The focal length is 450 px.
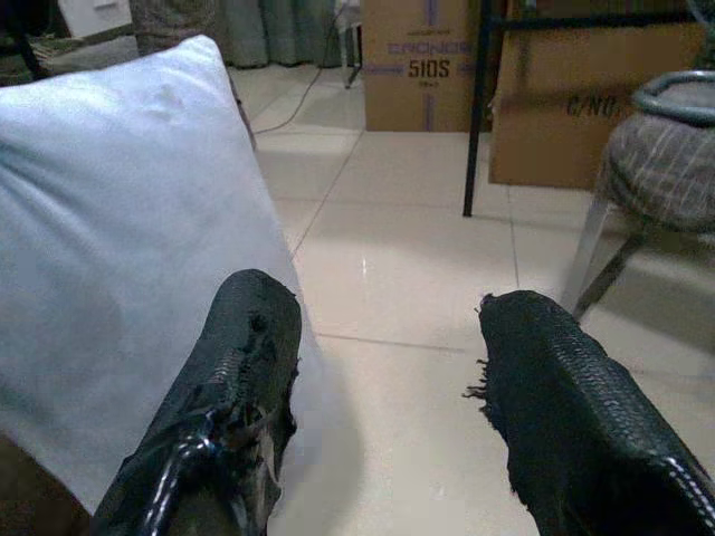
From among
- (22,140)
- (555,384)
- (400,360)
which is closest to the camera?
(555,384)

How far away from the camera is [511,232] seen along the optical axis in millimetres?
1165

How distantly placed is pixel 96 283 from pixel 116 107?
122 millimetres

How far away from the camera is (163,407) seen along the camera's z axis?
0.062 meters

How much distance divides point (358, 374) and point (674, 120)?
24.80 inches

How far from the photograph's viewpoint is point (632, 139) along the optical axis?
616 mm

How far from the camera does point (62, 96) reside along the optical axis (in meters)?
0.295

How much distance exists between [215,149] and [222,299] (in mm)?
316

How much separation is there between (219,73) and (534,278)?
2.740 ft

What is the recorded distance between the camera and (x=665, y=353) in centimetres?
82.9

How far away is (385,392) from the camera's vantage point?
81.0 cm

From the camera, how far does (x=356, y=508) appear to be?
0.652 meters

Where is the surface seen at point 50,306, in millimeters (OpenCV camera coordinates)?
(-193, 27, 287)

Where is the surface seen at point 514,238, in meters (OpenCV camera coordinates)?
(0.395, -0.063, 1.146)

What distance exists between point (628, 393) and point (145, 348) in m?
0.338

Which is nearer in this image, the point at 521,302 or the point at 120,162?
the point at 521,302

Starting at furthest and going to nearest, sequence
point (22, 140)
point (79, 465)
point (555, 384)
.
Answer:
1. point (79, 465)
2. point (22, 140)
3. point (555, 384)

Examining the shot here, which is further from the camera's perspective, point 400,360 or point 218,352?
point 400,360

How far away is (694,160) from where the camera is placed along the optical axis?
570mm

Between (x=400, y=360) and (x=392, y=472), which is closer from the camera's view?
(x=392, y=472)

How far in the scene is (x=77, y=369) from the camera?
30.8 cm

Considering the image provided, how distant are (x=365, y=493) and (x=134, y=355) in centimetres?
46.6

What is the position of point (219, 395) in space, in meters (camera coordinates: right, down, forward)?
(-0.018, 0.018, 0.061)
